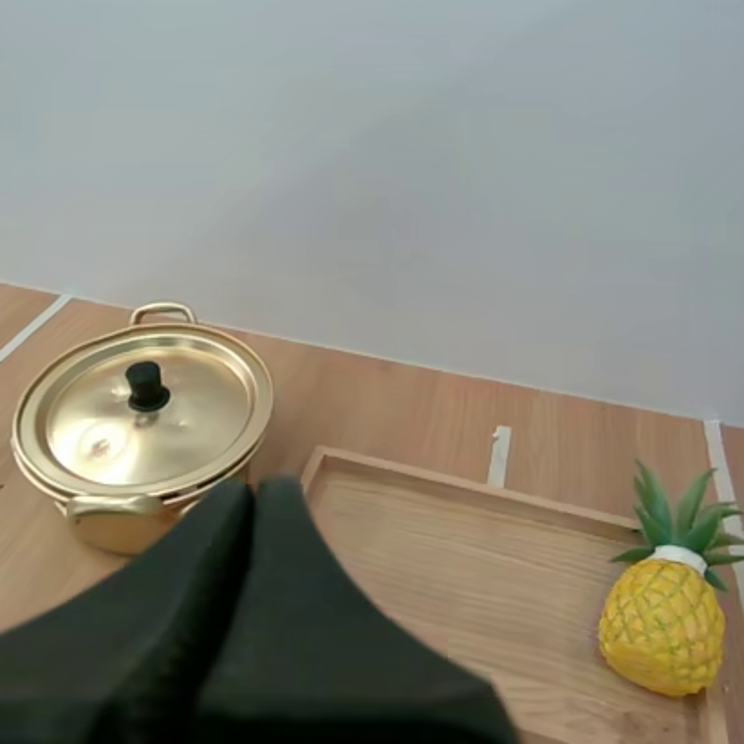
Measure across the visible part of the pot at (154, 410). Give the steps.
Actual size ≈ 17.1 cm
Opposite edges: (46, 494), (246, 345)
Size in the image = sqrt((246 - 46)^2 + (494 - 345)^2) = 249 px
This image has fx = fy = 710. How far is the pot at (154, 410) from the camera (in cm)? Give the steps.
Distance = focal length * actual size / size in the image = 710 * 17.1 / 249 = 48.8 cm
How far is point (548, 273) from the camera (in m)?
0.55
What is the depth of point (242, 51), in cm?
52.6
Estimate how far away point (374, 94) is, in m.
0.51
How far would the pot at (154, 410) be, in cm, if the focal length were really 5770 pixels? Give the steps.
Distance = focal length * actual size / size in the image = 5770 * 17.1 / 249 = 396.3 cm
